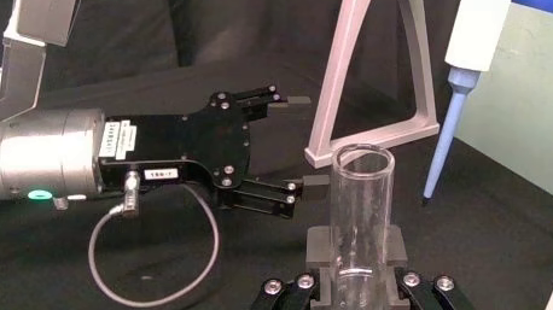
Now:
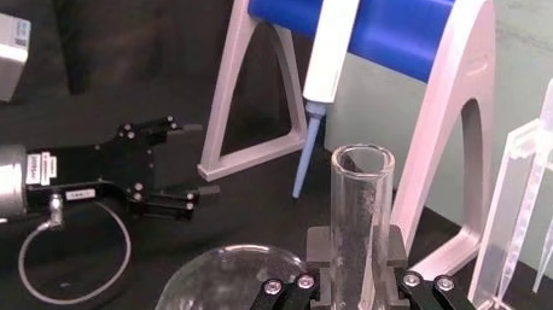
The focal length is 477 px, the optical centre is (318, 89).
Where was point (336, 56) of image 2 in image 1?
[498, 5]
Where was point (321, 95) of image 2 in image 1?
[472, 61]
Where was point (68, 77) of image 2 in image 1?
[176, 48]
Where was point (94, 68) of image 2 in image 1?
[203, 39]
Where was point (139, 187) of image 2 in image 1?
[229, 170]
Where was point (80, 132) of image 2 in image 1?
[184, 105]
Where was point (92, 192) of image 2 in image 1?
[174, 172]
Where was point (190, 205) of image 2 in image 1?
[290, 198]
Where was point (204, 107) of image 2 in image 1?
[315, 85]
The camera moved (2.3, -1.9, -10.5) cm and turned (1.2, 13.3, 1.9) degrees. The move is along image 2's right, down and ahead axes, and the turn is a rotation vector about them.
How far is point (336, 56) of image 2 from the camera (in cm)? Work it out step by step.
Same point in image 1: (498, 5)
Lens distortion: small
Without the rotation = (498, 5) rotated by (-1.2, -13.3, -1.9) degrees = (377, 16)
Shift in x = 377 − 336 = 41 px
Pixels from centre = 377 − 318 = 59 px
Depth = (focal length × move right − pixels from centre × move ahead) / shift = (477 × 2.3 − 59 × (-10.5)) / 41 = (1097.1 − (-619.5)) / 41 = 1716.6 / 41 = 41.9 cm
